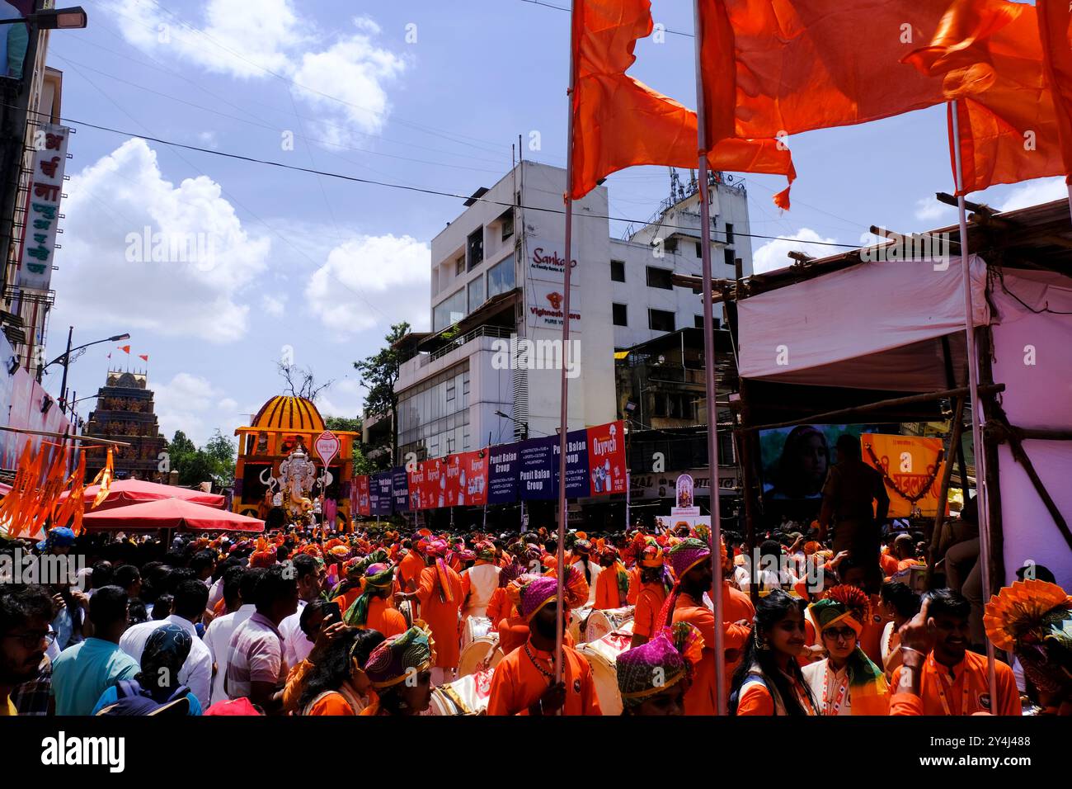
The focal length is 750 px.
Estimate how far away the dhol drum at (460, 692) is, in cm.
440.8
